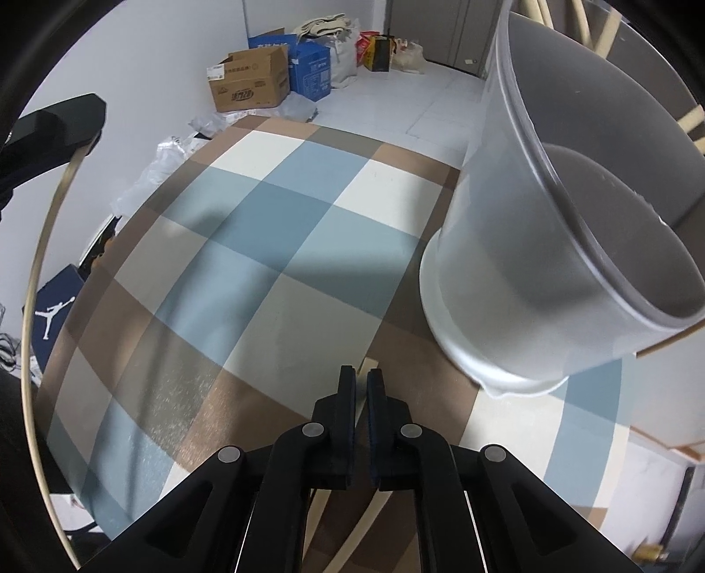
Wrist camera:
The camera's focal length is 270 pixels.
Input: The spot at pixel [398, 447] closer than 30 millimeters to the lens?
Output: No
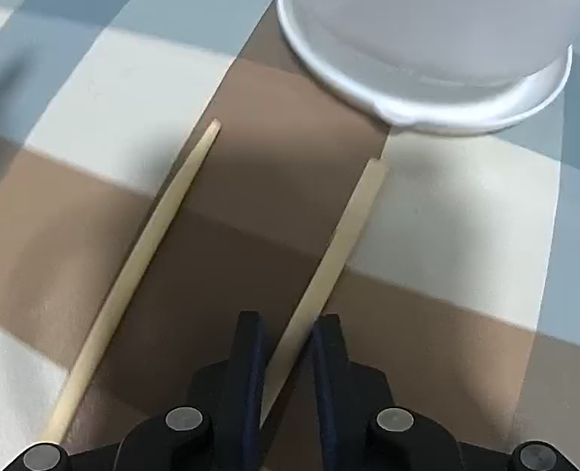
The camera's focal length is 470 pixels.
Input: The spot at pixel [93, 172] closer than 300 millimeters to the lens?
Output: Yes
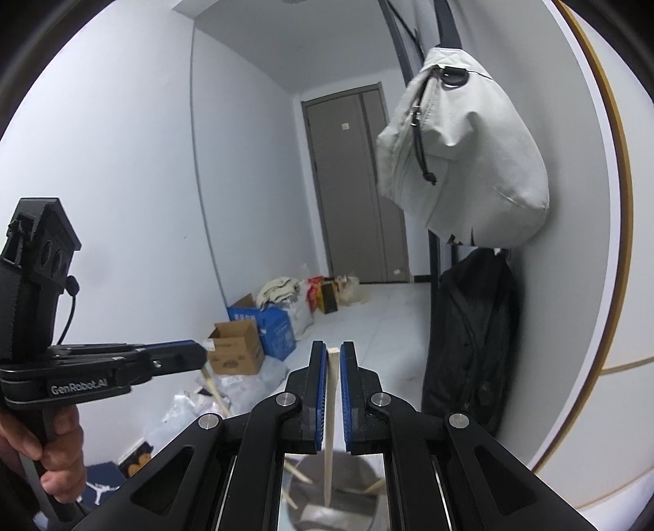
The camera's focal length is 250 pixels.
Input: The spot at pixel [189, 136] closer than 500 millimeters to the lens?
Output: No
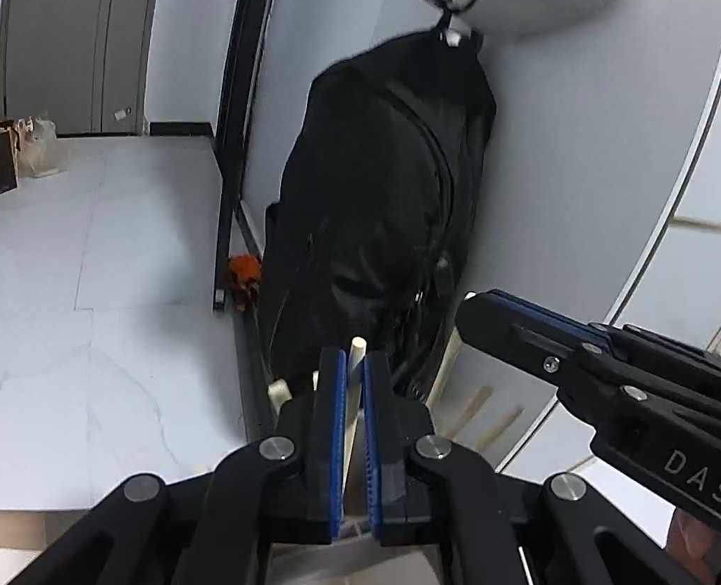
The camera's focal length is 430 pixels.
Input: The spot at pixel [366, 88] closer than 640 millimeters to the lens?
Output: Yes
